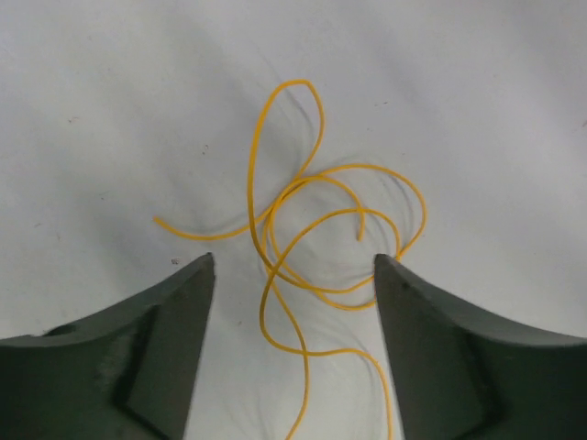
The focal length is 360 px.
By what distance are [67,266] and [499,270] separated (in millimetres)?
241

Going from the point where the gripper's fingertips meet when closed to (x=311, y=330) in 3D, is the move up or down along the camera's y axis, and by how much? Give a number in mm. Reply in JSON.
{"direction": "down", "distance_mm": 41}

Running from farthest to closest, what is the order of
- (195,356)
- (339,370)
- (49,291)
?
(339,370) > (49,291) > (195,356)

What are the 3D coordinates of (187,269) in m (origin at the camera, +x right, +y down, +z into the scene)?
(-0.039, 0.017, 0.129)

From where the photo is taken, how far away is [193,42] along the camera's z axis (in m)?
0.187

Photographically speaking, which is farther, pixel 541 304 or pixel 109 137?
pixel 541 304

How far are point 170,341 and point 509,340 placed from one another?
78 mm

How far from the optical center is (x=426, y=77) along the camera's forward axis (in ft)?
0.688

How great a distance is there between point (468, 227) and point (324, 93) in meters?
0.116

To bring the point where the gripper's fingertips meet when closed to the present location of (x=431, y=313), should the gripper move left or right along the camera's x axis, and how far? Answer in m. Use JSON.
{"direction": "right", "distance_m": 0.035}

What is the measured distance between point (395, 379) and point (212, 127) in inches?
5.76

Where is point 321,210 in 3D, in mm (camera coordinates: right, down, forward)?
(14, -7, 198)

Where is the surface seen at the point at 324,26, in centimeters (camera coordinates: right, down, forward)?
(1.5, -11.0, 20.0)

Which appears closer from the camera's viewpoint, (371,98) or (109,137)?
(109,137)

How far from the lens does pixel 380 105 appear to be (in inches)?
8.06

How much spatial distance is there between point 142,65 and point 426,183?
16.8 centimetres

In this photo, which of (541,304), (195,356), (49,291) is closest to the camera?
(195,356)

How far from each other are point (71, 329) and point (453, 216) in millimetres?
197

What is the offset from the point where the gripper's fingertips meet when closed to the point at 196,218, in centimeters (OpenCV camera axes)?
(-5.0, -2.0, 3.7)

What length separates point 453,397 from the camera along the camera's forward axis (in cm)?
7.2

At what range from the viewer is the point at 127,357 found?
0.231 feet

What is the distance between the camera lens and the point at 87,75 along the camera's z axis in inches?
7.02

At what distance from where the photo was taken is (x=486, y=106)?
0.710 feet

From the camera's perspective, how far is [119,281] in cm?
18.0

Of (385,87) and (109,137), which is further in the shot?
(385,87)

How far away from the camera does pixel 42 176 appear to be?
0.572ft

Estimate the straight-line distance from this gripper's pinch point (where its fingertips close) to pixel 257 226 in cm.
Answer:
4.9
